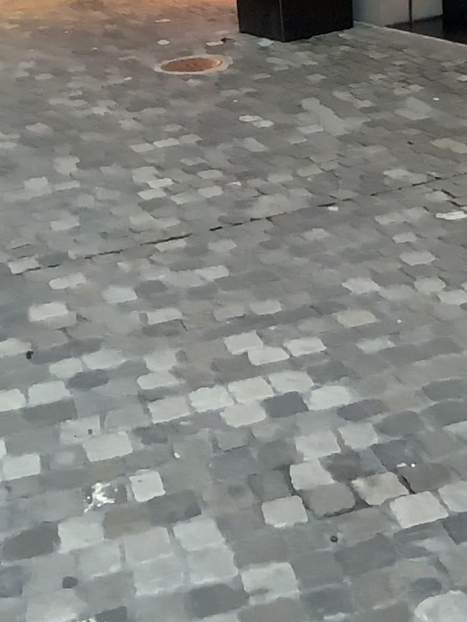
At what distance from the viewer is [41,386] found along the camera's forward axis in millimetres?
2856

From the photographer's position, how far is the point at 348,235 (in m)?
3.58

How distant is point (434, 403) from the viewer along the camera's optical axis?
2.60 metres

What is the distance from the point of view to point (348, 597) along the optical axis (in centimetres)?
202

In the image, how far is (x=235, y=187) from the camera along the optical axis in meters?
4.10

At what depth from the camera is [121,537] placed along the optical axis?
226 cm

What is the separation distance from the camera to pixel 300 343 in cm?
293

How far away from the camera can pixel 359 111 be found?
4844 mm

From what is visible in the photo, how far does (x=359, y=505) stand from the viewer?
2.27m

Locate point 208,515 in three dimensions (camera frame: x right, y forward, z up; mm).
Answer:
(-47, 2294, -396)

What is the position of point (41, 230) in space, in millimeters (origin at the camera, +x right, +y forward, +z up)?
(-645, 3888, 274)
